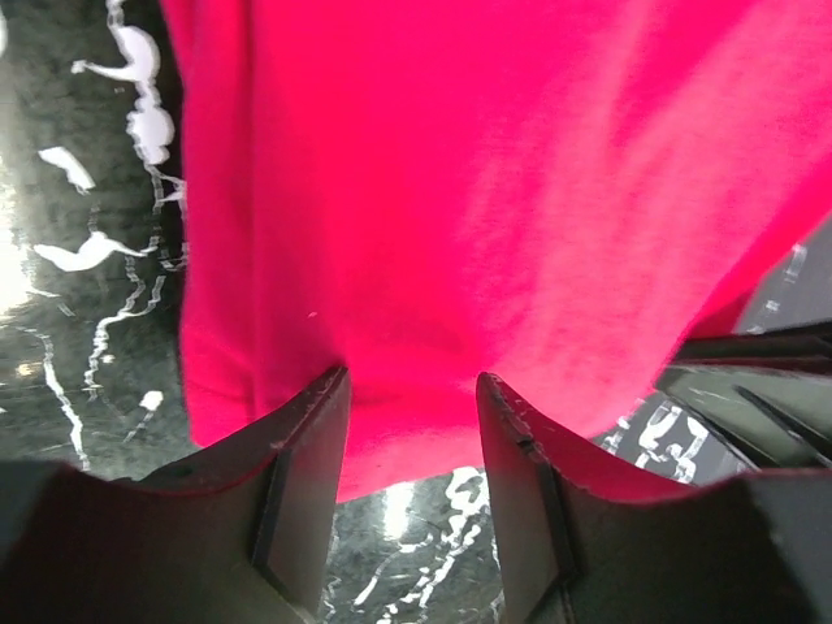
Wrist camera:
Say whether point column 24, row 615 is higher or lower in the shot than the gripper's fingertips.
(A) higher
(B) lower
B
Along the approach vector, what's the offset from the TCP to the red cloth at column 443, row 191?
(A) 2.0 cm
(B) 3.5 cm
B
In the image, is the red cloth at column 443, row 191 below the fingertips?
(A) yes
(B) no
B
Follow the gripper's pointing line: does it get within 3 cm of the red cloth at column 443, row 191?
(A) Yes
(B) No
B
